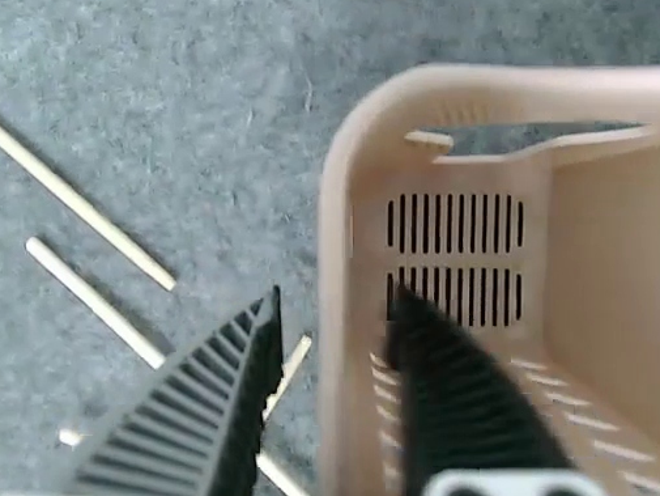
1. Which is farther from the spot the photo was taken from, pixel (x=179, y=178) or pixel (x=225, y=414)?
pixel (x=179, y=178)
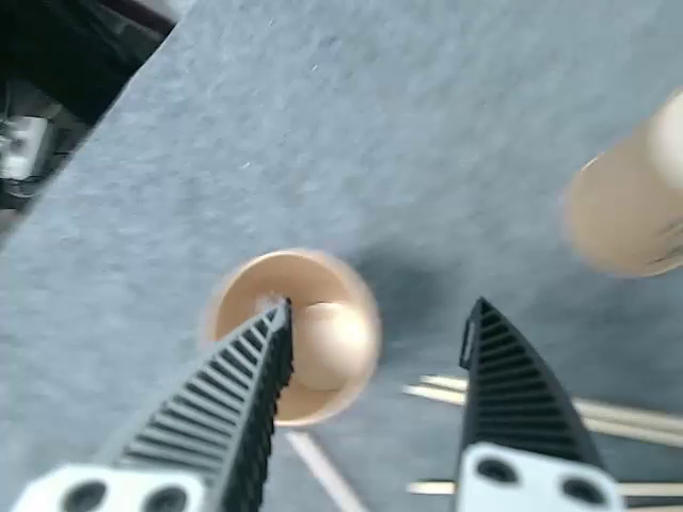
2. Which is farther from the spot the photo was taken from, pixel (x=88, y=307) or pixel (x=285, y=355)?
pixel (x=88, y=307)
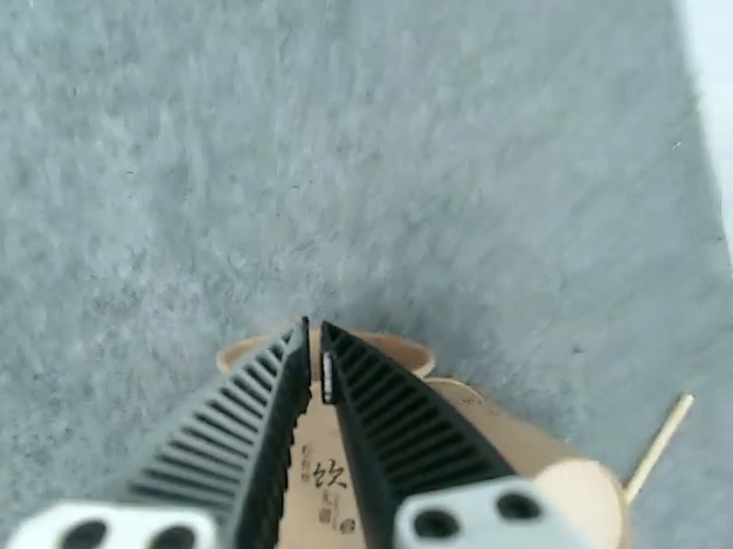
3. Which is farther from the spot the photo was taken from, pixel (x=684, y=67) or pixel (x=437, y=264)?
pixel (x=684, y=67)
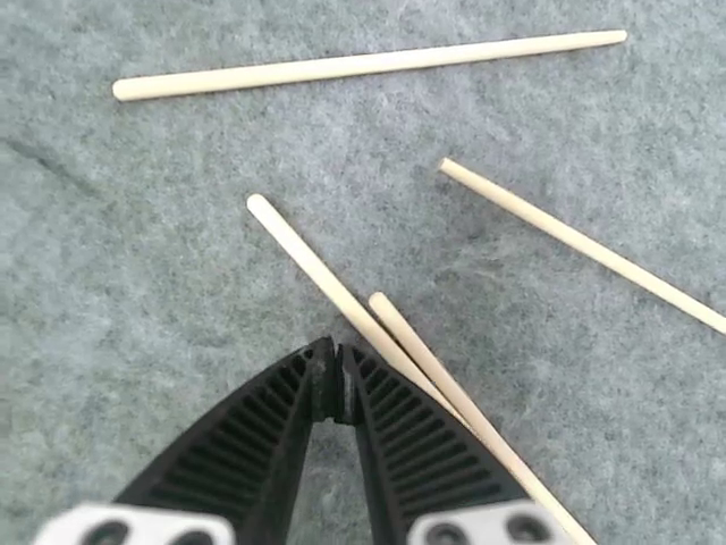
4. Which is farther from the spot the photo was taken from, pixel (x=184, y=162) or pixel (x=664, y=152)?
pixel (x=664, y=152)
